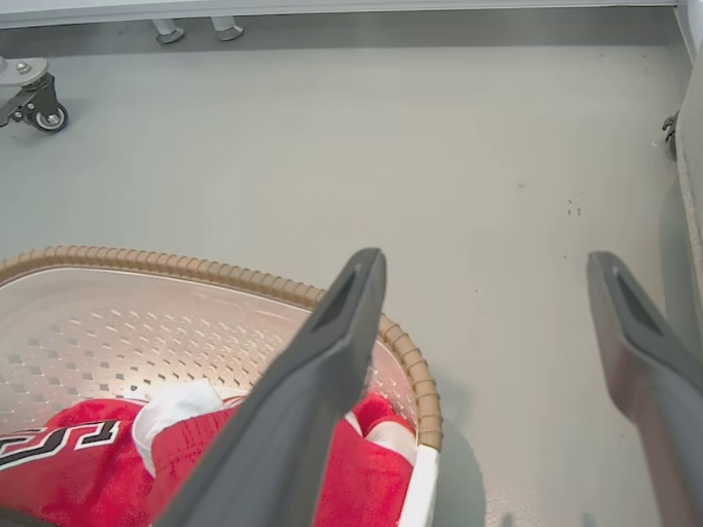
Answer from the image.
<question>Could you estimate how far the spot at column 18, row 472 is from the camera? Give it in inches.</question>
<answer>approximately 11.8 in</answer>
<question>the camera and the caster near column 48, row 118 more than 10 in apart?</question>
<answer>yep</answer>
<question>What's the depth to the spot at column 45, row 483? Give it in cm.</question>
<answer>approximately 30.6 cm</answer>
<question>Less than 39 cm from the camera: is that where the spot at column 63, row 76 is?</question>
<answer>nope</answer>
